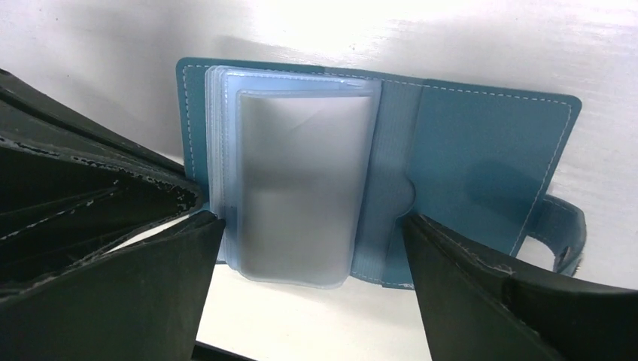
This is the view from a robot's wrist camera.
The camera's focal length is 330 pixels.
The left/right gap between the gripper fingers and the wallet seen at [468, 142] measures 6.3 cm right.
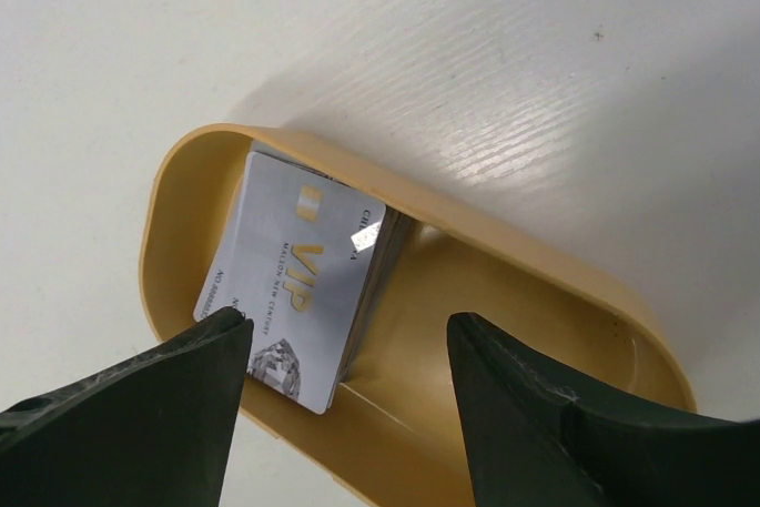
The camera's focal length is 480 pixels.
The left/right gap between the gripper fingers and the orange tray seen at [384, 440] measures 1.4 cm right.
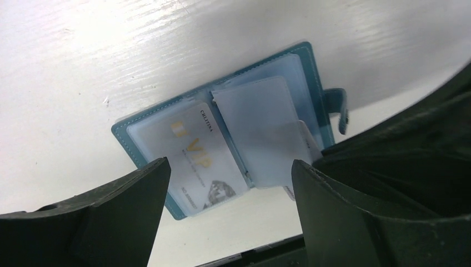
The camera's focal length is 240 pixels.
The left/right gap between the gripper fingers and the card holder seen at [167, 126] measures 4.8 cm left.
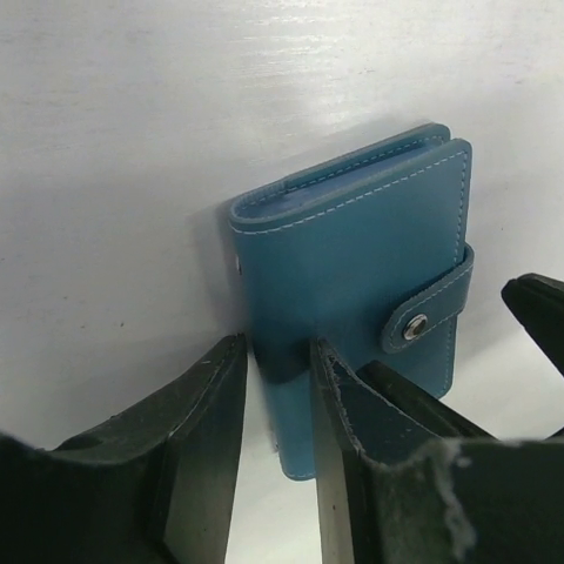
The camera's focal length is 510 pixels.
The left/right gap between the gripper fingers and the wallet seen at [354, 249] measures 2.1 cm right.
